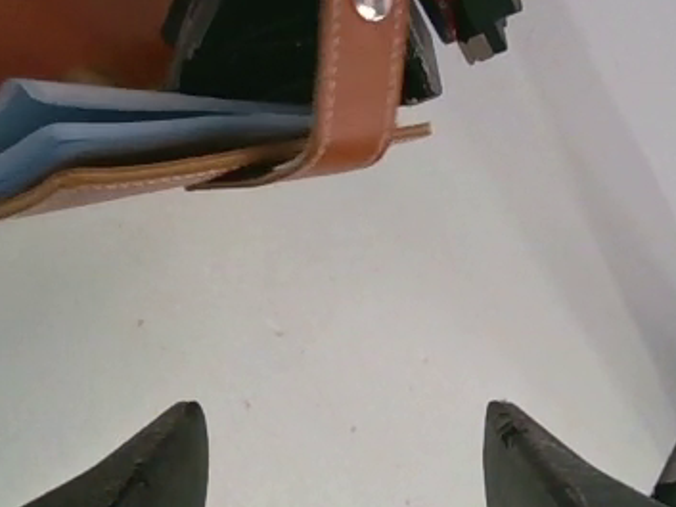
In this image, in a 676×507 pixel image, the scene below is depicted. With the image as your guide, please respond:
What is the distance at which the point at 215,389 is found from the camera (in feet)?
0.780

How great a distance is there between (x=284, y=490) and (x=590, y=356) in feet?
0.628

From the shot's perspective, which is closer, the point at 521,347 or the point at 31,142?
the point at 31,142

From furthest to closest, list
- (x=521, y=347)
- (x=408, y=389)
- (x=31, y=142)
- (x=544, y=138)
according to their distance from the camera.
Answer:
1. (x=544, y=138)
2. (x=521, y=347)
3. (x=408, y=389)
4. (x=31, y=142)

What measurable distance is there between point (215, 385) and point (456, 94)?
0.185 m

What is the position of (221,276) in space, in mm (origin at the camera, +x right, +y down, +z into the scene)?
(-35, 7, 251)

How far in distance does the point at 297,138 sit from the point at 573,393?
228mm

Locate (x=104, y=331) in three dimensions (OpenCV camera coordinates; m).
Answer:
(-0.062, 0.021, 0.220)

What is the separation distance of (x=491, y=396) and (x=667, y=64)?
31.0 centimetres

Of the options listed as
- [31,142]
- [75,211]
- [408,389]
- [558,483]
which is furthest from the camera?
[408,389]

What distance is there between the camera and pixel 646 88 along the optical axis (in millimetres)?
497

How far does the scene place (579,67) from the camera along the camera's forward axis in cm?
44.6

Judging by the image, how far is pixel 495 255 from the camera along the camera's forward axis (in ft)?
1.141

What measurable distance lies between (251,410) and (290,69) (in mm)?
99

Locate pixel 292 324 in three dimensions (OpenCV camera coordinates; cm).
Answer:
(-1.5, 2.3, 26.4)

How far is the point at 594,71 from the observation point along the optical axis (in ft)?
1.495

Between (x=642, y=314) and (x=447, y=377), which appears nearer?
(x=447, y=377)

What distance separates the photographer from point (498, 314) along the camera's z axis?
1.110ft

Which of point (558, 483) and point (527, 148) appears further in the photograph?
point (527, 148)

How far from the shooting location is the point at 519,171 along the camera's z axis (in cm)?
37.8

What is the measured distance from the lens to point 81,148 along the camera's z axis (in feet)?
0.525

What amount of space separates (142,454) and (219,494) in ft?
0.397

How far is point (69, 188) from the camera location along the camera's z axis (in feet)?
0.541
